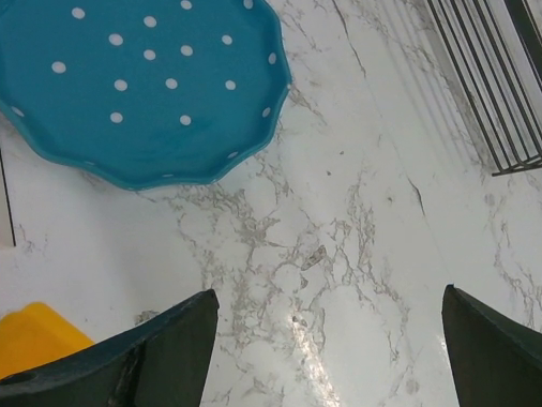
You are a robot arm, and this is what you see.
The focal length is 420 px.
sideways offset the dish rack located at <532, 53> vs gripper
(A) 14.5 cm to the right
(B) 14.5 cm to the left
A
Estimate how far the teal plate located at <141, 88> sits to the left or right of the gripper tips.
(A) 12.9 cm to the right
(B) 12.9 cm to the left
B
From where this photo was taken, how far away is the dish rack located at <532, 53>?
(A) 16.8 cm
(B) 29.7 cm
B
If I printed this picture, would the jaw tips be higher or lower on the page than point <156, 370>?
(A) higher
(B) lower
A
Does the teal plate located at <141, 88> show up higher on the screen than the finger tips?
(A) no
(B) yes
B
